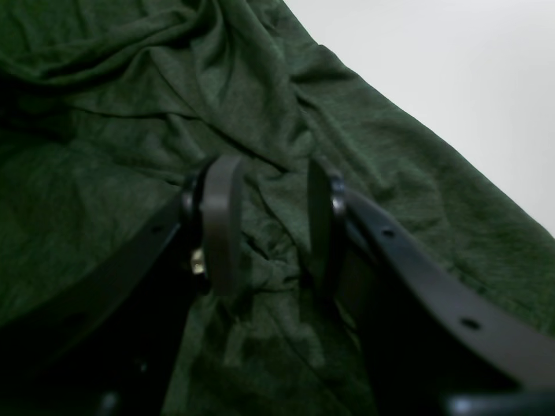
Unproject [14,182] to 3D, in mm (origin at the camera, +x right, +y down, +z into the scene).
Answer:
(-193, -19, 226)

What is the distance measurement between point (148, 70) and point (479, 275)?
260 millimetres

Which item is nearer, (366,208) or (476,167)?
(366,208)

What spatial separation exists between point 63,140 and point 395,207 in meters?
0.243

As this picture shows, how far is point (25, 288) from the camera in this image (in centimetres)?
21.5

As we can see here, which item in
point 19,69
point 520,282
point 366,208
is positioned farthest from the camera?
point 19,69

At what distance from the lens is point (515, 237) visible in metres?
0.172

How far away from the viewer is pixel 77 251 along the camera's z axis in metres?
0.212

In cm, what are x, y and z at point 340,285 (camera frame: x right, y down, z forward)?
(1.9, 2.3, 9.6)

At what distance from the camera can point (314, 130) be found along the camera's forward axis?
8.13 inches

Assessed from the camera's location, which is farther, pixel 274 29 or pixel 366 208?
pixel 274 29

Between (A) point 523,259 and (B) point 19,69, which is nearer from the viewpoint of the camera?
(A) point 523,259

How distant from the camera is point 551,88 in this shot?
19.3 centimetres

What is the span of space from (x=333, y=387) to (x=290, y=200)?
0.107 meters

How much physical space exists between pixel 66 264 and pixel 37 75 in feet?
0.520

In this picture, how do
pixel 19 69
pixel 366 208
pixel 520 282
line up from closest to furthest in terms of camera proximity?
1. pixel 366 208
2. pixel 520 282
3. pixel 19 69

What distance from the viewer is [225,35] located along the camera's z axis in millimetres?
234

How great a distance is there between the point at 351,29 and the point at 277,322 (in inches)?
7.93

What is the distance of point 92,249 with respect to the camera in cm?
20.9

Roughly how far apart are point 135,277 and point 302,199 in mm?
139

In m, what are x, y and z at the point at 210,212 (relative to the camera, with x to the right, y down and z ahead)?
(-0.018, 0.001, 0.085)

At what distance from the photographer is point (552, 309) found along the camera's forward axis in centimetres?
16.4

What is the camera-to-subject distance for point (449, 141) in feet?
0.641
